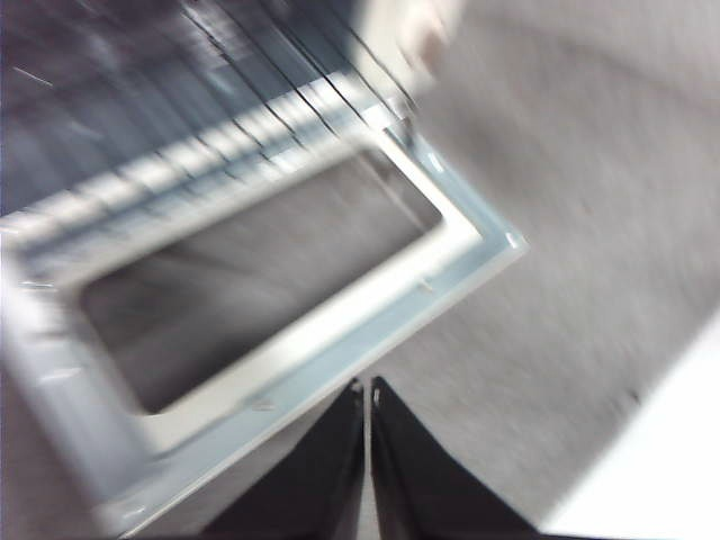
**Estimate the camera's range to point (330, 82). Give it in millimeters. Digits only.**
349

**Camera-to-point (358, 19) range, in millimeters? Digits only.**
313

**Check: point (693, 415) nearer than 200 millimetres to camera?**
No.

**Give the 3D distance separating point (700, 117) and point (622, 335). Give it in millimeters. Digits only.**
301

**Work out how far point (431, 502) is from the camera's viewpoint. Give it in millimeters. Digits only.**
71

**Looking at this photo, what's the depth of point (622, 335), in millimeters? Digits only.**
383

